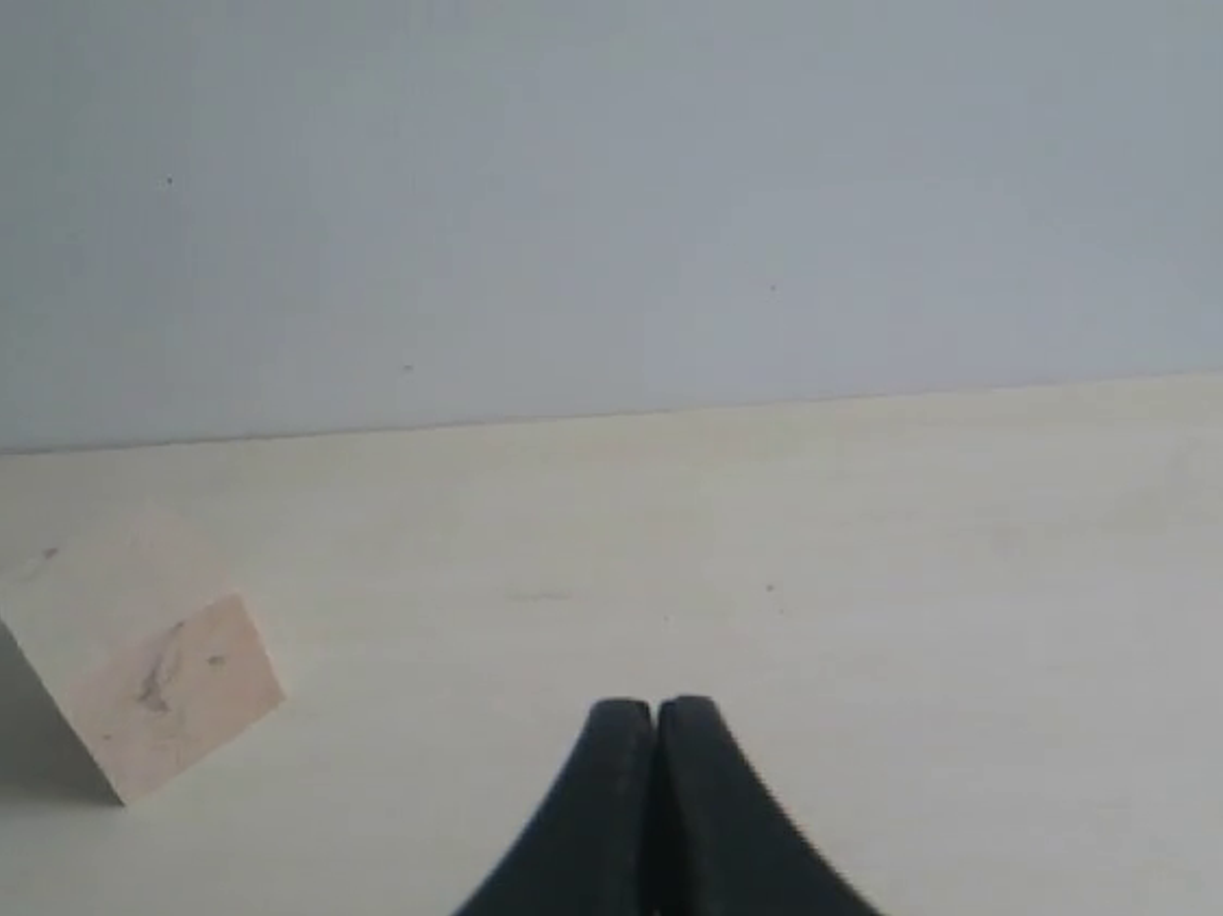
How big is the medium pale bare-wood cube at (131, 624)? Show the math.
True size ≈ 11.1 cm
Endpoints: (76, 538), (211, 749)
Apparent size = √((211 − 76)² + (749 − 538)²) = 250 px
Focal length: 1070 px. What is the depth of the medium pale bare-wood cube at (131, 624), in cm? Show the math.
Distance from the camera = focal length × true size ÷ apparent size = 1070 × 11.1 ÷ 250 = 47.5 cm
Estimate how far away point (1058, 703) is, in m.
0.484
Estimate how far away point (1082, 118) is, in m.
0.532
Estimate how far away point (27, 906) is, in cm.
43.9
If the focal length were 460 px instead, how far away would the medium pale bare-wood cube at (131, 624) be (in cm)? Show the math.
Distance from the camera = focal length × true size ÷ apparent size = 460 × 11.1 ÷ 250 = 20.4 cm
